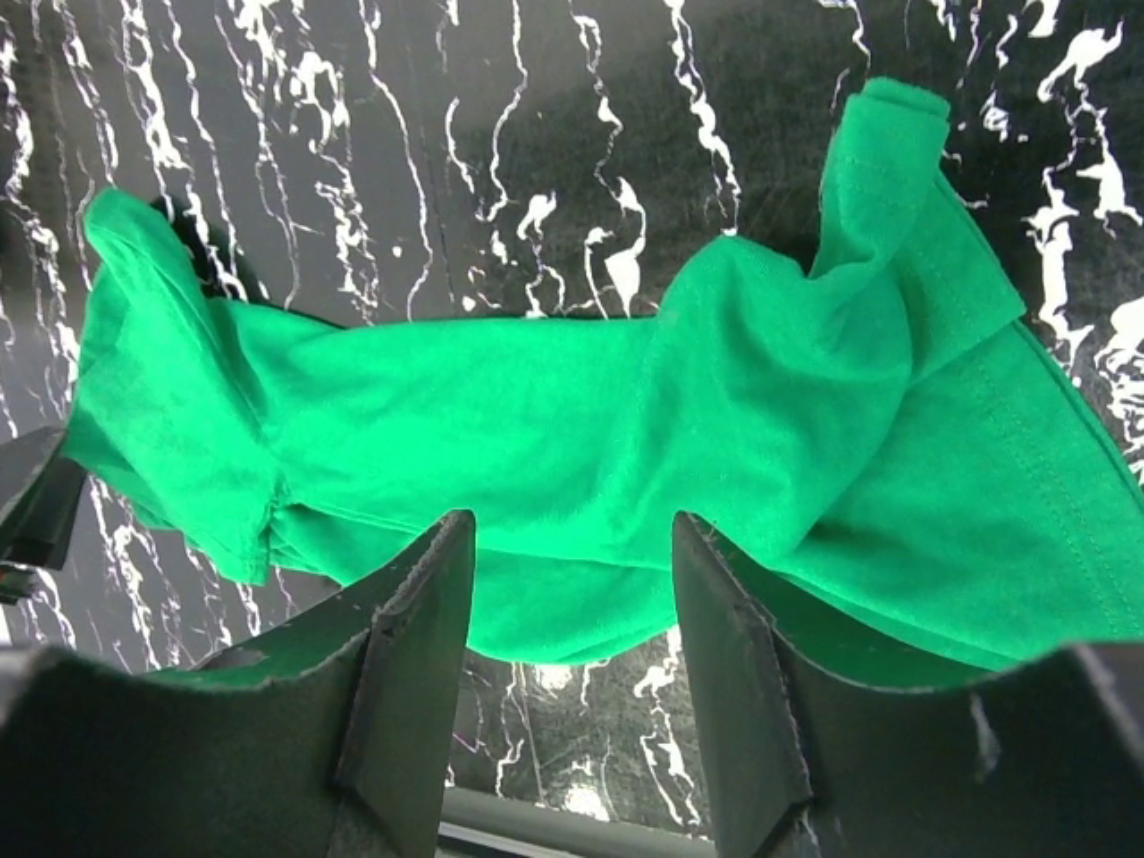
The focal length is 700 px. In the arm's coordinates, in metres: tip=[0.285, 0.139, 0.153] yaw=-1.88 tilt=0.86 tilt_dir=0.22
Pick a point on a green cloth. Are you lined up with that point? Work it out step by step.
Green cloth: at (860, 415)
Going straight down, the gripper lands at: (727, 452)
Offset right in the picture: about 0.040 m
Offset up in the picture: about 0.015 m
Picture right, in the arm's axes = (cos(yaw), sin(yaw)) = (cos(-1.88), sin(-1.88)) = (-0.304, -0.953)
Picture up, in the arm's axes = (-sin(yaw), cos(yaw)) = (0.953, -0.304)
Move = offset right * picture right + offset up * picture up = 0.040 * (-0.304, -0.953) + 0.015 * (0.953, -0.304) = (0.002, -0.043) m
New position = tip + move = (0.285, 0.139) + (0.002, -0.043) = (0.287, 0.096) m
Distance to move = sqrt(0.002^2 + (-0.043)^2) = 0.043 m
Lined up (within 0.02 m)? 0.043 >= 0.02, so no
